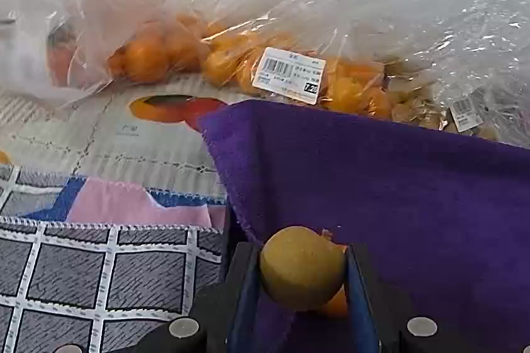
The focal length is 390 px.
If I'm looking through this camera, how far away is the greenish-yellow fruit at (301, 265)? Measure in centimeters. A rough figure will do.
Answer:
11 centimeters
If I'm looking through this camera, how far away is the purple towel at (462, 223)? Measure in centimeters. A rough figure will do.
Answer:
24 centimeters
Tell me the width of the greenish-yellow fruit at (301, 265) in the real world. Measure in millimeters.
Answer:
25 millimeters
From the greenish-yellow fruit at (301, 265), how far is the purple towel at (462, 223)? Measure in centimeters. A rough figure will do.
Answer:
18 centimeters
